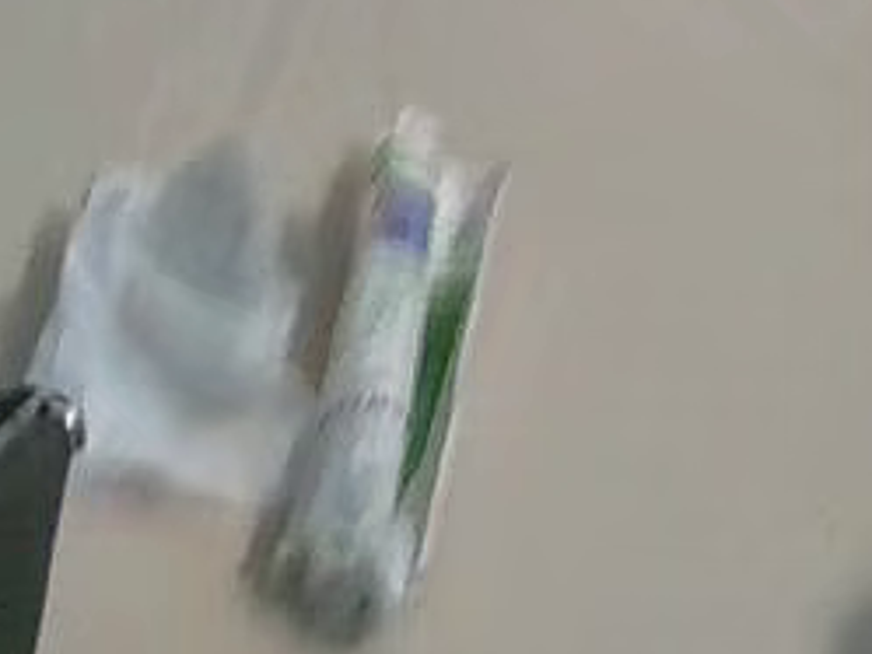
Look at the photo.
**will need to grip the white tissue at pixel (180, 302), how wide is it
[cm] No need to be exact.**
5

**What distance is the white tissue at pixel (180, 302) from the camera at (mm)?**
308

